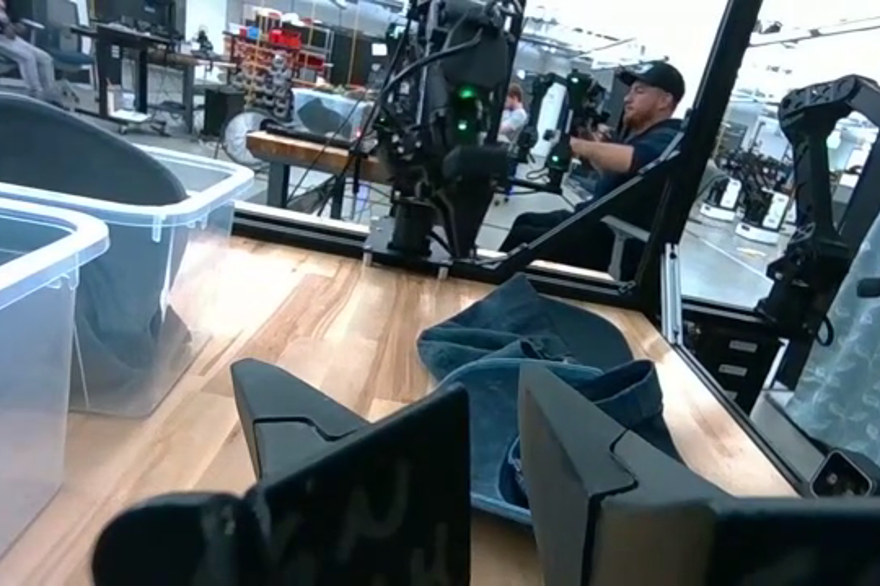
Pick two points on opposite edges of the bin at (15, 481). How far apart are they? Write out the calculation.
True span ≈ 16.3 cm
Opposite edges: (33, 205), (33, 518)
Span in the image = 518 − 205 = 313 px
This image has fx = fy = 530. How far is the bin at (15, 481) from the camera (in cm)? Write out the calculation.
Depth = focal length × true span ÷ span in the image = 530 × 16.3 ÷ 313 = 27.6 cm
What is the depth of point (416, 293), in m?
0.70
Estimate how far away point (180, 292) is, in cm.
35.6
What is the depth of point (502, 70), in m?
0.53
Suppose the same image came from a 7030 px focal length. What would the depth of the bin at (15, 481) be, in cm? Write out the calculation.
Depth = focal length × true span ÷ span in the image = 7030 × 16.3 ÷ 313 = 366.1 cm
